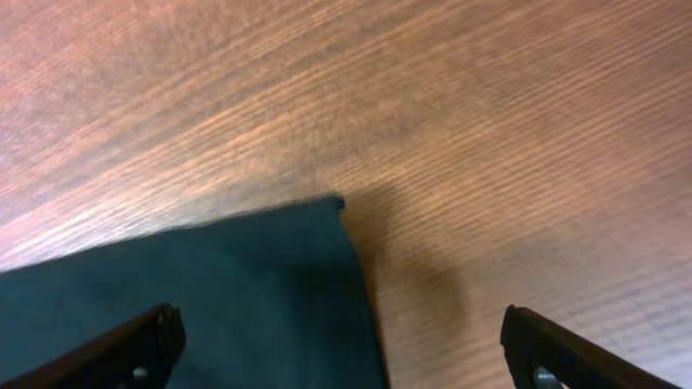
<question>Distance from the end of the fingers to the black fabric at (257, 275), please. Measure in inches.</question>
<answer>Around 1.9in to the black fabric at (257, 275).</answer>
